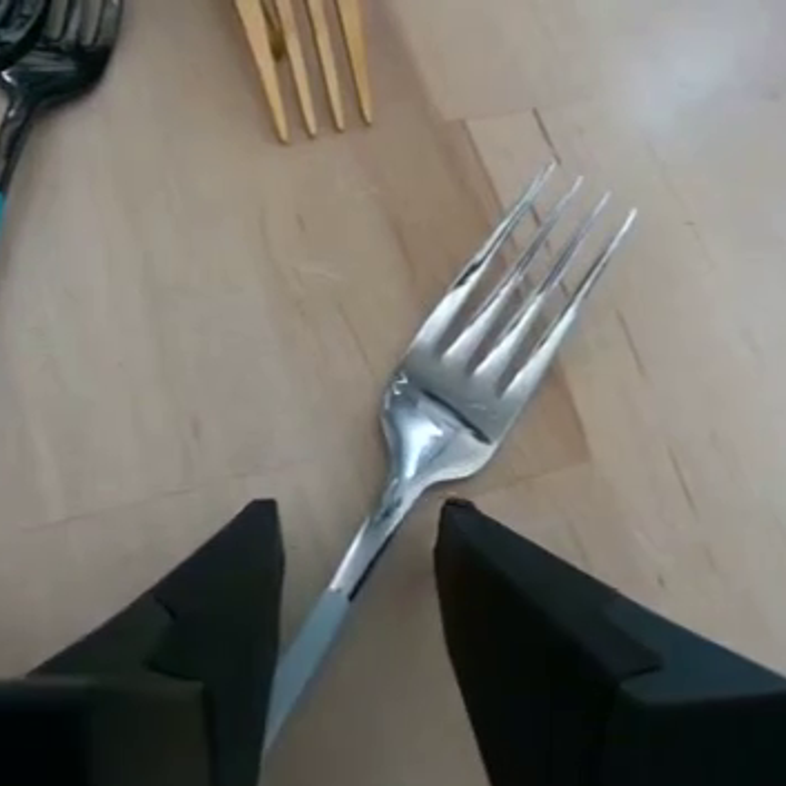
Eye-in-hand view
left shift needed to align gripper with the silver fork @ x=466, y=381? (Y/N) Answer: N
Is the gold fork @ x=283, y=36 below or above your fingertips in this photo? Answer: above
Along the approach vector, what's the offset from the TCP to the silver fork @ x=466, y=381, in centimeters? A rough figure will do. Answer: around 2 centimetres
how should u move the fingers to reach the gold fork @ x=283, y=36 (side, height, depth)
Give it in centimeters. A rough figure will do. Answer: left: 1 centimetre; up: 7 centimetres; forward: 5 centimetres
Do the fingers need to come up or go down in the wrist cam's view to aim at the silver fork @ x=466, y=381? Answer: up
